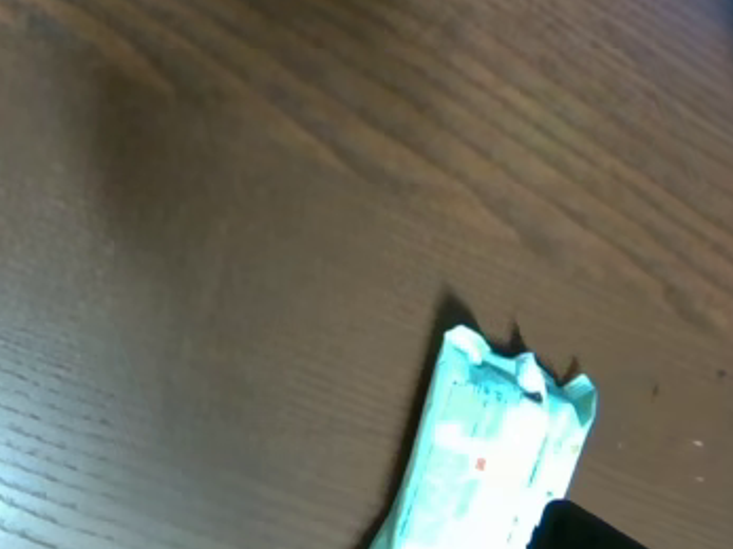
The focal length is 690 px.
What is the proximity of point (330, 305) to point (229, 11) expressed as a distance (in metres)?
0.12

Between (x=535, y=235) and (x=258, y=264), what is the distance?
12.6 cm

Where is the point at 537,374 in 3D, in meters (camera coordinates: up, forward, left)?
(-0.042, 0.299, -0.070)

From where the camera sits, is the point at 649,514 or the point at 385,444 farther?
the point at 649,514

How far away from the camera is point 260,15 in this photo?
26.7 cm

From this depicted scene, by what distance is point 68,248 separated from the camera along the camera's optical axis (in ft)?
0.79

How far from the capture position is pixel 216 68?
0.26m

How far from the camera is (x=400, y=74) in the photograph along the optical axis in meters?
0.29

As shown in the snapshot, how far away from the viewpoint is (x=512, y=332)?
1.037 feet

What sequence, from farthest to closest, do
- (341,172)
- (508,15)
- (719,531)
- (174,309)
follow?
(719,531)
(508,15)
(341,172)
(174,309)

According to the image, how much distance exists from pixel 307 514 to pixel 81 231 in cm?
14.7

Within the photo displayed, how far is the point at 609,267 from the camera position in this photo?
33.4cm

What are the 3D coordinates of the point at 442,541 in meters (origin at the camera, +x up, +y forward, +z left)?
(-0.106, 0.278, -0.029)

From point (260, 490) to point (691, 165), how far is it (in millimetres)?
249

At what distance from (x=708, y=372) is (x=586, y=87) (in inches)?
5.94

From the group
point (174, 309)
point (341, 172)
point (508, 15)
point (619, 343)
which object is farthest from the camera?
point (619, 343)

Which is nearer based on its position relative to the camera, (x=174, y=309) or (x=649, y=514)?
(x=174, y=309)

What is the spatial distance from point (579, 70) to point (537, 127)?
0.03 m

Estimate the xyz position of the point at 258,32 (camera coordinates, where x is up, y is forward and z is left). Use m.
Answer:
(0.094, 0.267, 0.042)

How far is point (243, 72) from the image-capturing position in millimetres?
265

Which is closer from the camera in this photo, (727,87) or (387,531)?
(387,531)

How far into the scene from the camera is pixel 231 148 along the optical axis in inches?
10.41

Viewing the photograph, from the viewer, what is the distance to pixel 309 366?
0.920ft
